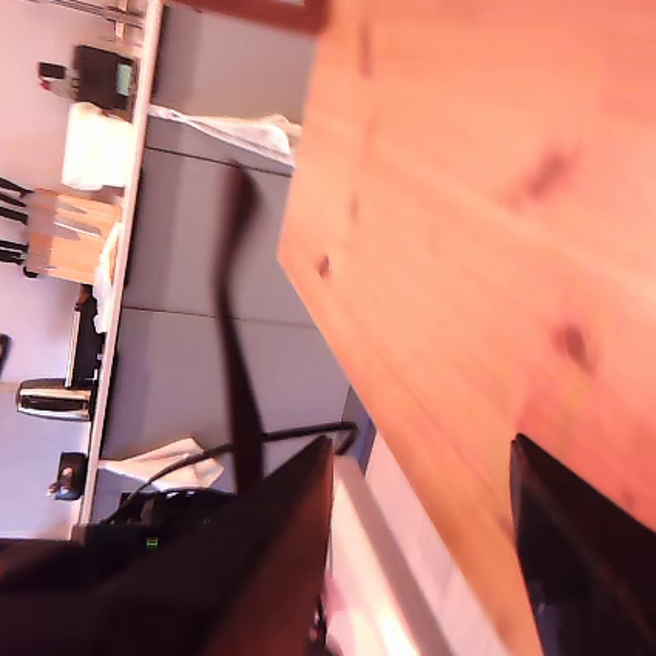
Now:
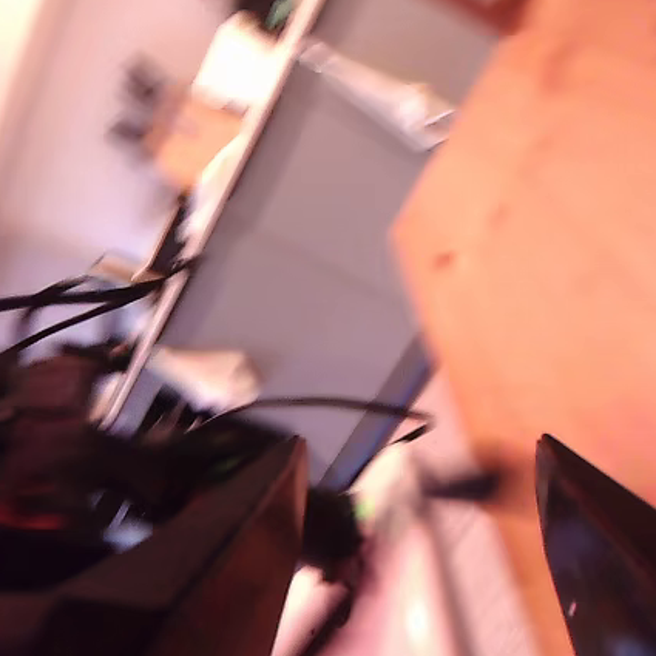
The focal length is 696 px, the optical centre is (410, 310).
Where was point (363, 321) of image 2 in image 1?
[304, 358]
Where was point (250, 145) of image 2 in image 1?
[133, 225]
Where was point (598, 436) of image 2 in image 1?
[478, 378]
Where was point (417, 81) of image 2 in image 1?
[269, 114]
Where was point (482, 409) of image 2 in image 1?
[385, 395]
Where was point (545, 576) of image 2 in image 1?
[471, 529]
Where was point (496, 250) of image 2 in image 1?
[359, 241]
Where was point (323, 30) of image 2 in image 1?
[163, 90]
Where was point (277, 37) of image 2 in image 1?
[126, 113]
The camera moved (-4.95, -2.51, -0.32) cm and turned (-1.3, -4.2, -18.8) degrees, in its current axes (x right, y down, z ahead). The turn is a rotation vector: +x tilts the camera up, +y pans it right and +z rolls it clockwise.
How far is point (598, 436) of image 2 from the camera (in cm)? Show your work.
Same point in image 1: (478, 378)
Lens distortion: small
Without the rotation = (478, 378) rotated by (1.3, 4.2, 18.8) degrees = (506, 390)
Parallax in x = 506 - 598 = -92 px
Pixels from centre = 506 - 410 = 96 px
Depth = (focal length * move right - pixels from centre * move ahead) / parallax = (696 * (-4.95) - 96 * (-0.32)) / (-92) = (-3445.2 - (-30.72)) / (-92) = -3414.48 / (-92) = 37.1 cm
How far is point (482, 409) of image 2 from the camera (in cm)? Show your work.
Same point in image 1: (385, 395)
Lens distortion: small
Without the rotation = (385, 395) rotated by (1.3, 4.2, 18.8) degrees = (412, 375)
Parallax in x = 412 - 482 = -70 px
Pixels from centre = 412 - 410 = 2 px
Depth = (focal length * move right - pixels from centre * move ahead) / parallax = (696 * (-4.95) - 2 * (-0.32)) / (-70) = (-3445.2 - (-0.64)) / (-70) = -3444.56 / (-70) = 49.2 cm
